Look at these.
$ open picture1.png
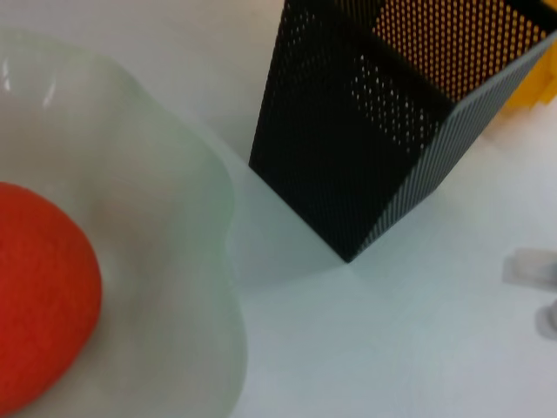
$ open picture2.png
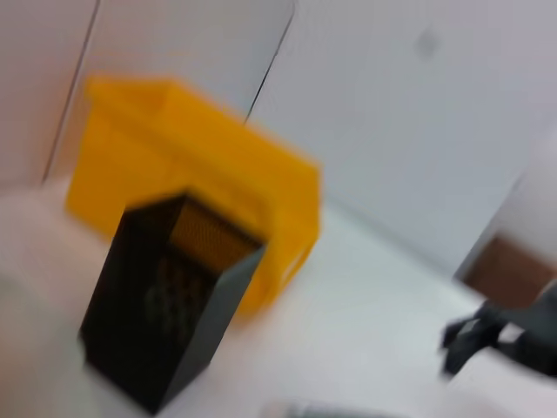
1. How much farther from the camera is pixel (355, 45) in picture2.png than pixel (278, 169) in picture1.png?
52.7 cm
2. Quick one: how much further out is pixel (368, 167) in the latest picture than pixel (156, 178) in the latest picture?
roughly 36.4 cm
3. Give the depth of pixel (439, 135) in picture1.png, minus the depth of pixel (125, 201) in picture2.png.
-29.2 cm
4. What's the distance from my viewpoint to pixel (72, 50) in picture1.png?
roughly 21.2 cm
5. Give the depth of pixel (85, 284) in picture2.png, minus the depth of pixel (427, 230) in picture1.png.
14.9 cm
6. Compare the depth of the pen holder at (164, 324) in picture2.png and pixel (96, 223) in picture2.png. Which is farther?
pixel (96, 223) in picture2.png
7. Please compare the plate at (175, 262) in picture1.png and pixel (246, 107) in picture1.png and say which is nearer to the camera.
the plate at (175, 262) in picture1.png
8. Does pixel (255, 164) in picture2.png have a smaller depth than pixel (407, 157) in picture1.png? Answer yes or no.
no
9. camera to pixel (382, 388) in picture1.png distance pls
roughly 22.1 cm
